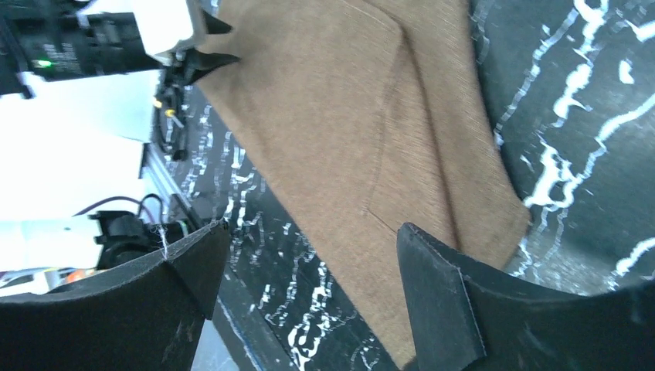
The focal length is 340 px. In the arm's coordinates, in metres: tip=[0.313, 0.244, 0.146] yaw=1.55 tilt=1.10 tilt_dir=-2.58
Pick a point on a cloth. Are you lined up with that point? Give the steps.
Cloth: pixel (347, 100)
Going straight down, the gripper lands at: (449, 208)
Offset right in the picture ≈ -0.100 m
Offset up in the picture ≈ 0.093 m
Picture right, in the arm's axes = (cos(yaw), sin(yaw)) = (cos(1.55), sin(1.55)) = (0.021, 1.000)
Picture up, in the arm's axes = (-sin(yaw), cos(yaw)) = (-1.000, 0.021)
Move = offset right * picture right + offset up * picture up = -0.100 * (0.021, 1.000) + 0.093 * (-1.000, 0.021) = (-0.095, -0.098) m
Target = tip + move = (0.313, 0.244) + (-0.095, -0.098) = (0.218, 0.146) m
Length of the move = sqrt((-0.095)^2 + (-0.098)^2) = 0.136 m
Lined up (within 0.02 m)? 0.136 >= 0.02, so no
